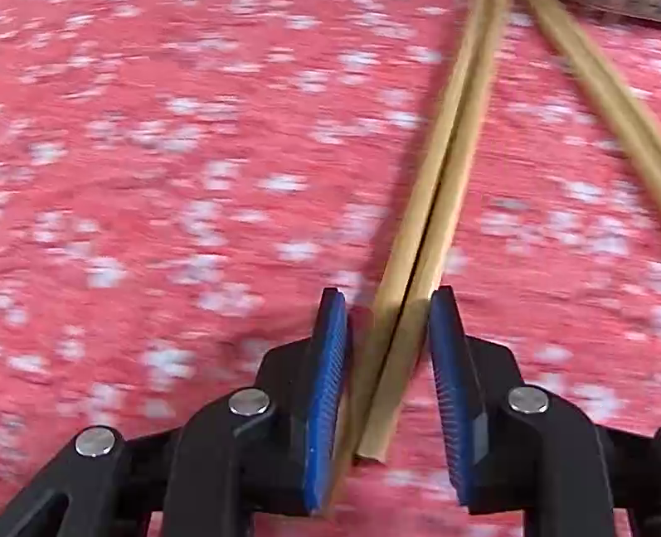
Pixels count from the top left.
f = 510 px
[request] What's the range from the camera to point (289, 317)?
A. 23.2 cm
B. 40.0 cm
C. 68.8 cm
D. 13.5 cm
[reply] D.
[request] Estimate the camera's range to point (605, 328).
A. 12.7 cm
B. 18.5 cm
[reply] A.
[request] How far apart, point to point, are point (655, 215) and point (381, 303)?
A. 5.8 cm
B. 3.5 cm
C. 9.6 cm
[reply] C.
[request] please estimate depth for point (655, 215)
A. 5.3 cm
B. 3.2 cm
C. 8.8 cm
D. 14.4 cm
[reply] D.
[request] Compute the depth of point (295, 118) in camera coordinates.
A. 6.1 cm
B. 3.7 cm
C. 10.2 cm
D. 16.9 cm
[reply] D.
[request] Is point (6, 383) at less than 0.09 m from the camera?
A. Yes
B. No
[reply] B.
